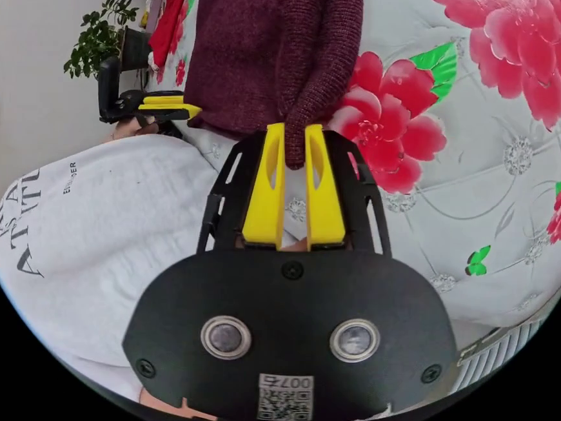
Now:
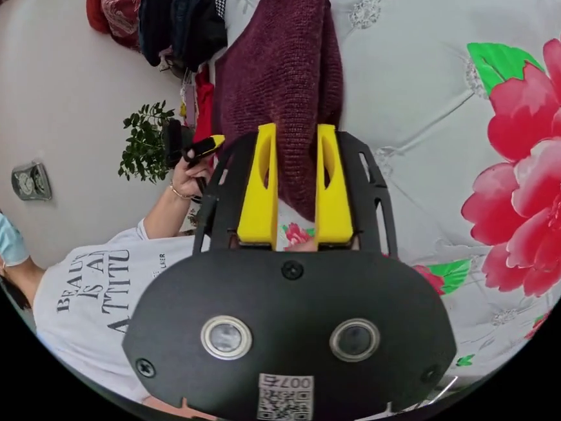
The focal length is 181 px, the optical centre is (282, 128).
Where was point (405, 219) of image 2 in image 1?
[381, 5]
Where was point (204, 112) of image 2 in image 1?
[173, 4]
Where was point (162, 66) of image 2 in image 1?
out of view
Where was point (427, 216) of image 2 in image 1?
[401, 0]
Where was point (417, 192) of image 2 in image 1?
out of view
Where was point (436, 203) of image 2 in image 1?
out of view
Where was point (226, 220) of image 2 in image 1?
on the gripper
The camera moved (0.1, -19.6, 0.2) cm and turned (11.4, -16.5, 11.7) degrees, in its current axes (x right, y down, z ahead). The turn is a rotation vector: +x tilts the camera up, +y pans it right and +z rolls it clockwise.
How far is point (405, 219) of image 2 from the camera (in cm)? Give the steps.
Match in image 1: (381, 5)
Lens distortion: too large to triangulate
Depth ≈ 12.9 cm
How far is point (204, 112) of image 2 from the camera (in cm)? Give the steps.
Match in image 1: (173, 4)
Lens distortion: too large to triangulate
Depth ≈ 67.1 cm
